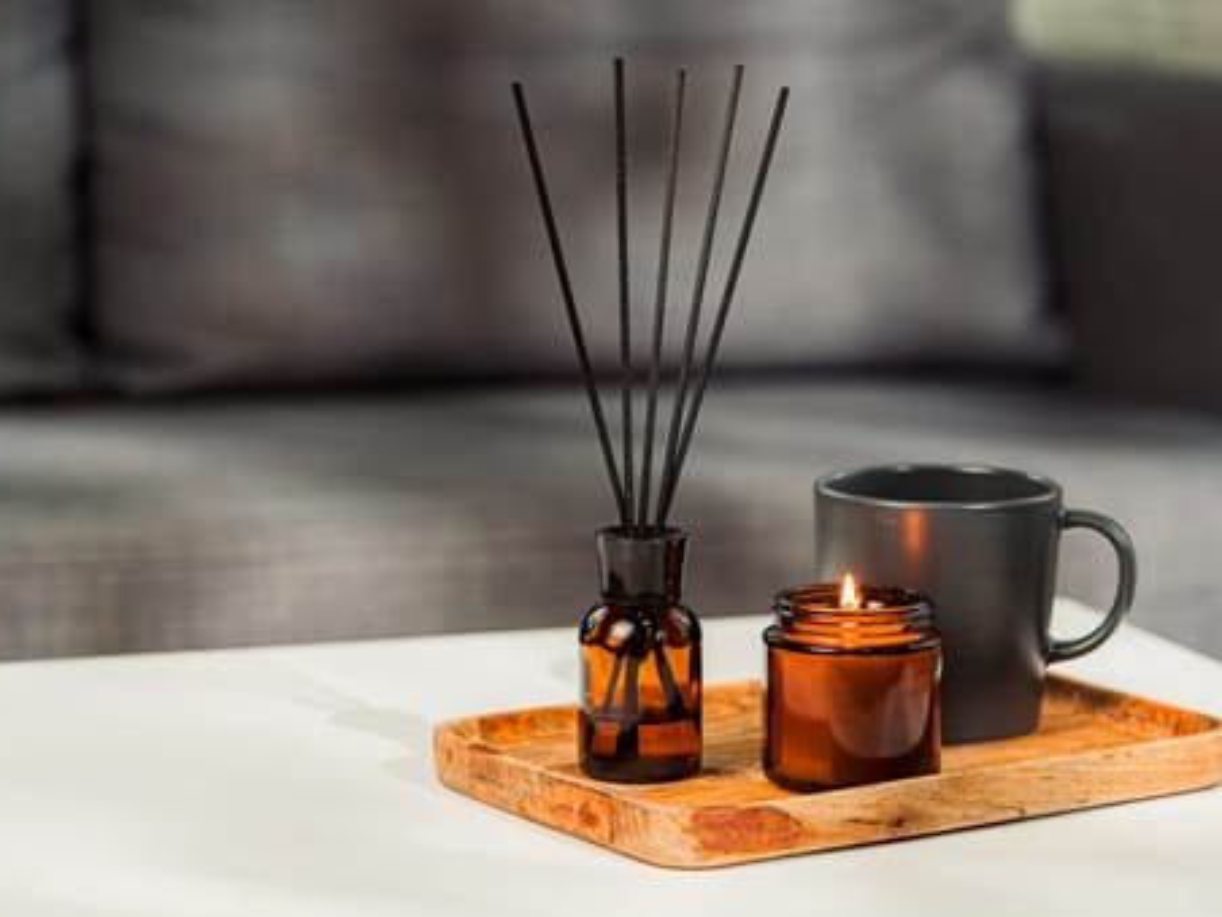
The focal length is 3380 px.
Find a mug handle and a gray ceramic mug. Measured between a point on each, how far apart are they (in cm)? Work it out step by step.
Mug handle: pixel (1123, 582), depth ≈ 130.6 cm
Gray ceramic mug: pixel (971, 574), depth ≈ 125.9 cm
Difference across the image ≈ 6.3 cm
Depth difference = 130.6 − 125.9 = 4.7 cm
Total distance = √(difference across the image² + depth difference²) = √(6.3² + 4.7²) = 7.9 cm
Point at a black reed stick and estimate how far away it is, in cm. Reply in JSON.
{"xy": [625, 285], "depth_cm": 120.6}
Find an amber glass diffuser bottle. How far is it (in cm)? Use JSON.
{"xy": [642, 664], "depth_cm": 120.5}
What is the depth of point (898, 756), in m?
1.182
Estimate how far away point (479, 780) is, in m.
1.209
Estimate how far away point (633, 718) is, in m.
1.206
